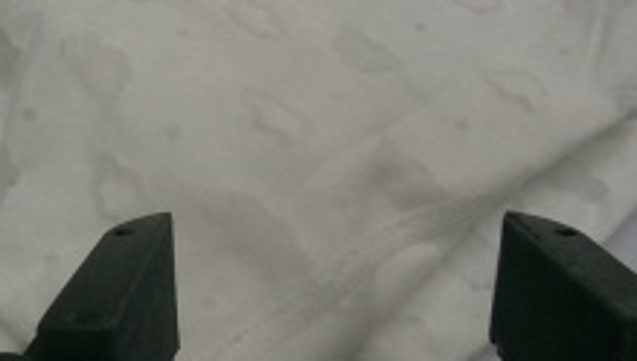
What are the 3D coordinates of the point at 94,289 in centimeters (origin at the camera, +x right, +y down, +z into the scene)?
(-2.6, 1.3, 7.2)

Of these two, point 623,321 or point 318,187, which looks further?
point 318,187

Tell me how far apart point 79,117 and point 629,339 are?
0.393ft

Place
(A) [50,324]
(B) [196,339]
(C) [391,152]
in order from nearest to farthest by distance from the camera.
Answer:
(A) [50,324]
(B) [196,339]
(C) [391,152]

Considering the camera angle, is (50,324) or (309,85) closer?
(50,324)

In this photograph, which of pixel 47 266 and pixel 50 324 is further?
pixel 47 266

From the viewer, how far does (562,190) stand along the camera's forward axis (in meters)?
0.160

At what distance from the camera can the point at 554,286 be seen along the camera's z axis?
0.084m

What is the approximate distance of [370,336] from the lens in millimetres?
137

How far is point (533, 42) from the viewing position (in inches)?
7.04

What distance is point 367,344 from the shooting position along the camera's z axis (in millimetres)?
136

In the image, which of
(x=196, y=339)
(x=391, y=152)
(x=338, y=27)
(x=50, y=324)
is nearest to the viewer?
(x=50, y=324)

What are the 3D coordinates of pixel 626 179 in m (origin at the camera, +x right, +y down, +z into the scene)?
(0.079, 0.000, 0.167)

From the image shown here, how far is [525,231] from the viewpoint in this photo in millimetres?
94

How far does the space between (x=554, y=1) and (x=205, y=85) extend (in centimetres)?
10.5

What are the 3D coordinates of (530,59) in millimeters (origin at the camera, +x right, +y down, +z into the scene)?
(56, -32, 174)

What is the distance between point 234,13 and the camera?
0.170 meters

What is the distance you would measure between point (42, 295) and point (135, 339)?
0.244 ft

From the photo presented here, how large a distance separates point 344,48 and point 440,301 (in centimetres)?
7.2

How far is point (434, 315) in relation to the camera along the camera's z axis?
0.141 meters

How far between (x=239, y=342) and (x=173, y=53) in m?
0.069

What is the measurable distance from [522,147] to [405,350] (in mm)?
58

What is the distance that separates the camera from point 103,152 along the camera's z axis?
0.141 meters
